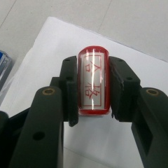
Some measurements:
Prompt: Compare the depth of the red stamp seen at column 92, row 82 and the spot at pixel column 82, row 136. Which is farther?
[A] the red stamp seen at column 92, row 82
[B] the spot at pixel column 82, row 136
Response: B

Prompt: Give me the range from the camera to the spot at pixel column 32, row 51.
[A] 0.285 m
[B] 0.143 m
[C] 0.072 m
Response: B

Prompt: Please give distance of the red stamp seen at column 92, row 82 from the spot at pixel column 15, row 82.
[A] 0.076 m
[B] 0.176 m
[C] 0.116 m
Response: A

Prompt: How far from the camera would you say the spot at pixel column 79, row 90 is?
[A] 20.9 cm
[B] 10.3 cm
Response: B

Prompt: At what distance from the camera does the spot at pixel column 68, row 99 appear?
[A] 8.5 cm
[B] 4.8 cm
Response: A

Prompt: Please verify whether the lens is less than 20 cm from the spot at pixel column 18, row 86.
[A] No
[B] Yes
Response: B

